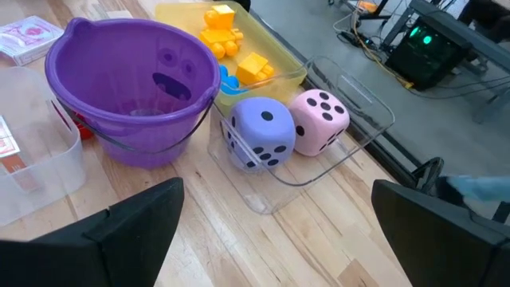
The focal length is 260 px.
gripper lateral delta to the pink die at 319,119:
Right by 8.2cm.
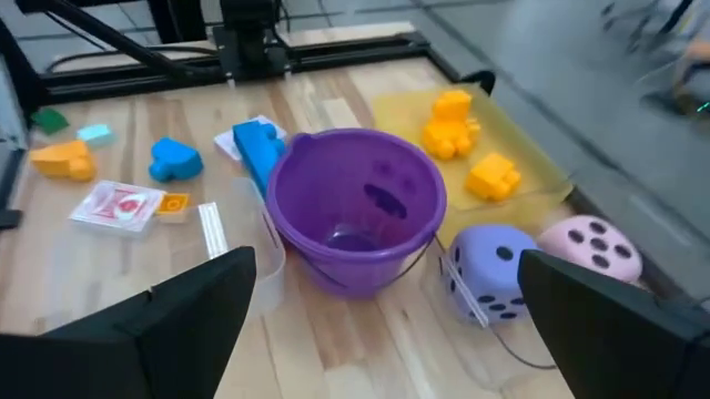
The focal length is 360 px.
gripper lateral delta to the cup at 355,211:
Left by 1.1cm.
